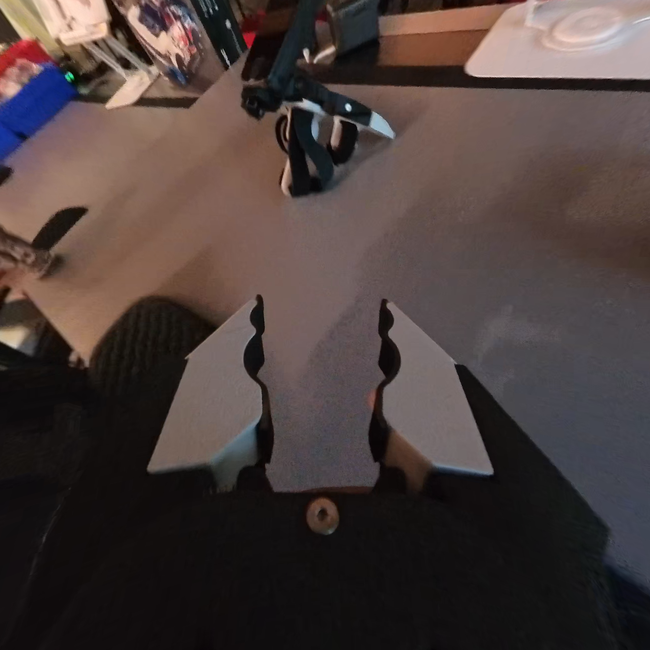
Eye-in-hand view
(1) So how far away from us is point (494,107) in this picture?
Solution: 326 mm
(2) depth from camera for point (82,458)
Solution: 279 mm
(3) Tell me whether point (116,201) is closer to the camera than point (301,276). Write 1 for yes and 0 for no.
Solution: 0
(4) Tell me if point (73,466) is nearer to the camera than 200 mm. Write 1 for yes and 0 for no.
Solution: 0
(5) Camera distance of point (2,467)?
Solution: 244 mm
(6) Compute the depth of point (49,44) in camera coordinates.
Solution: 1752 mm
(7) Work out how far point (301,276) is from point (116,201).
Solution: 441 mm
